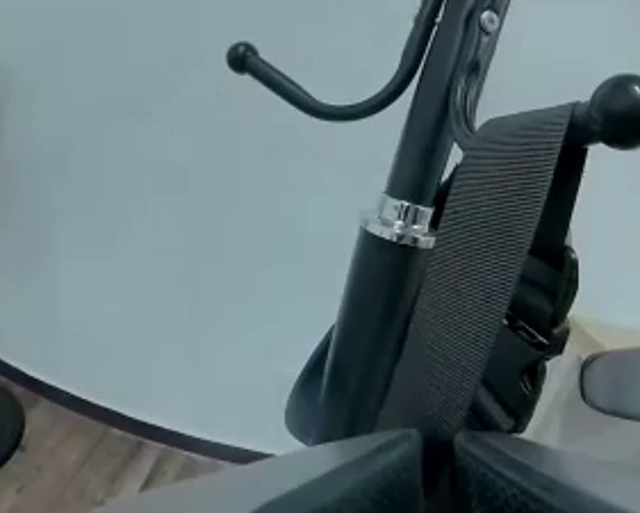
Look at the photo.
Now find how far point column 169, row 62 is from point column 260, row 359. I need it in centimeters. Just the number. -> 75.1
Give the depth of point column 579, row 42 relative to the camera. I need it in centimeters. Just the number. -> 56.9
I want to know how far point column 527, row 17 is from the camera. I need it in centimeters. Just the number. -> 58.1
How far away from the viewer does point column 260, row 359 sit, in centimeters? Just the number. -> 94.8
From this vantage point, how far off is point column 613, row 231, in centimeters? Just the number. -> 67.7
